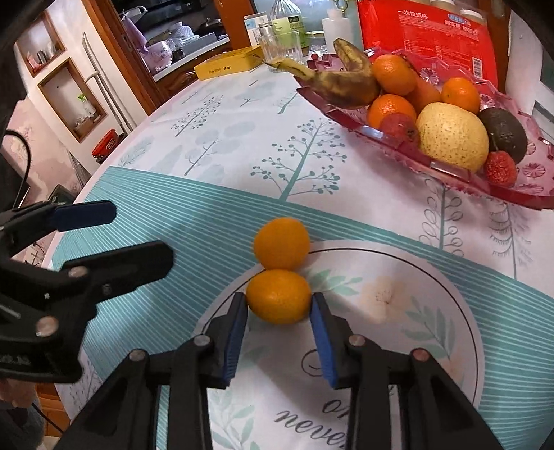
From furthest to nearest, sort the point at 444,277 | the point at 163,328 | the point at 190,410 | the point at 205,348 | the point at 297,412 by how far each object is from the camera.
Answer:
the point at 163,328 > the point at 444,277 > the point at 297,412 > the point at 205,348 > the point at 190,410

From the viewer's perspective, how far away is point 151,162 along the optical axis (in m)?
0.28

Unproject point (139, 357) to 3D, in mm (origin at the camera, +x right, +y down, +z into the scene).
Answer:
(-52, 48, 59)

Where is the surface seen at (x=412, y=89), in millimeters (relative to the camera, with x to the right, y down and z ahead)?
(114, -117, 134)

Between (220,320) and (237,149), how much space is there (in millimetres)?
193

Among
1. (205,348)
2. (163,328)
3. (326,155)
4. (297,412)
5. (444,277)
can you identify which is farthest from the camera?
(326,155)

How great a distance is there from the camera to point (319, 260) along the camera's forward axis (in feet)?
0.46

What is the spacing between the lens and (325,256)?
0.14 m

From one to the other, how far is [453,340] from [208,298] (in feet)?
0.55

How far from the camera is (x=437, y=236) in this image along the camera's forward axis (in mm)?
127

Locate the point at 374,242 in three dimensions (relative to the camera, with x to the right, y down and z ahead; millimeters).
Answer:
(66, 11, 138)

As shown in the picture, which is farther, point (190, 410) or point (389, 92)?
point (389, 92)

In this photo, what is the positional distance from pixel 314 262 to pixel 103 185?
1.294 feet

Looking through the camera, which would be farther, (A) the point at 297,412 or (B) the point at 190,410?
(A) the point at 297,412

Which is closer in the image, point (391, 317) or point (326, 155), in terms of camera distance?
point (391, 317)

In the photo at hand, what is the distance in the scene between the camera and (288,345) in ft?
0.38

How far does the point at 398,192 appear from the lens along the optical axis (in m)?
0.15

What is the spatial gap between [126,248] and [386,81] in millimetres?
206

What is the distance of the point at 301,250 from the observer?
0.13 m

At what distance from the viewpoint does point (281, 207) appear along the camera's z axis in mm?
172

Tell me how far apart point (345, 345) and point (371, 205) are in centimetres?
11.2

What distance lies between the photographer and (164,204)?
214 mm

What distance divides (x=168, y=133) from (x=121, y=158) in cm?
13.0
